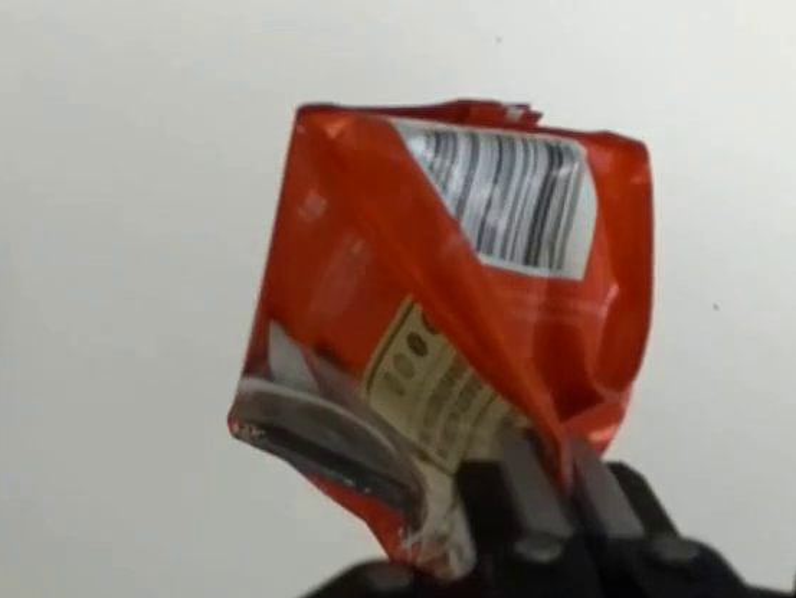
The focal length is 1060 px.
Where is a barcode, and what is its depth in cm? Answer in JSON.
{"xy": [511, 177], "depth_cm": 17.0}
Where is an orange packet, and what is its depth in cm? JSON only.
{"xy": [454, 288], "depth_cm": 16.2}
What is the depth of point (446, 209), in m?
0.166
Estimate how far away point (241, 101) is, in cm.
36.2
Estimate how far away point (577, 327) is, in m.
0.169
